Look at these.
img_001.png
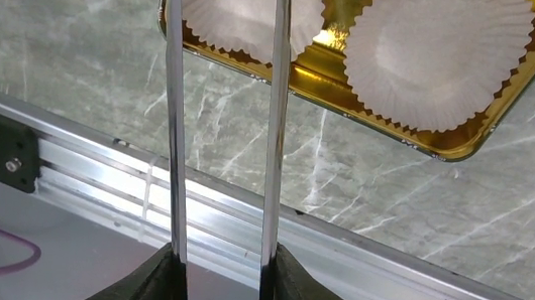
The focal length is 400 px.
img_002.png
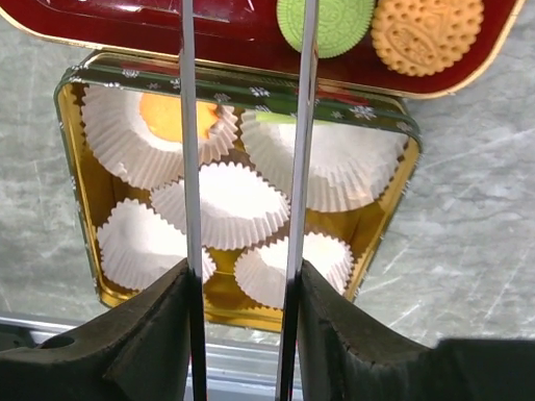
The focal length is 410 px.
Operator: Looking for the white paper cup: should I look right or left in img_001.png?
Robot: Right
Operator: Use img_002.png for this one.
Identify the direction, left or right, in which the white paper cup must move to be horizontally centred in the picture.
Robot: Right
